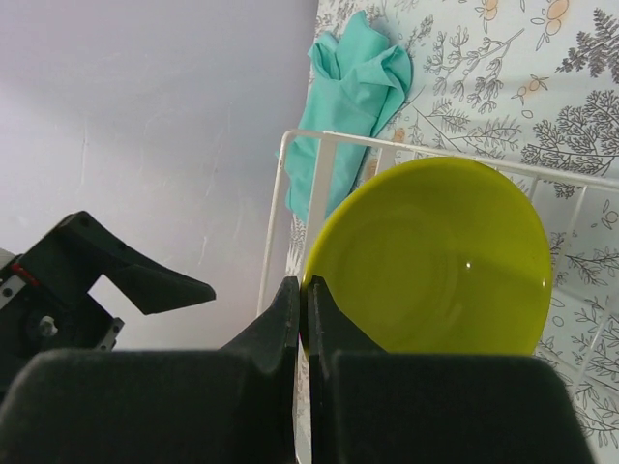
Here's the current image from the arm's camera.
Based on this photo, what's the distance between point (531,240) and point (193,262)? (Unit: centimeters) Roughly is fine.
60cm
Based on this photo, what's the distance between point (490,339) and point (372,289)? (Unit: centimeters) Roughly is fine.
6cm
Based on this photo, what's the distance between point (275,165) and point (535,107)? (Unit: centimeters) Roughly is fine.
48cm
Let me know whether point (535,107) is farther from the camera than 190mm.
yes
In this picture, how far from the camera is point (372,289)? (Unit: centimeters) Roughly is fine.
19cm
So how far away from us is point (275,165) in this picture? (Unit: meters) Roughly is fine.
0.68m
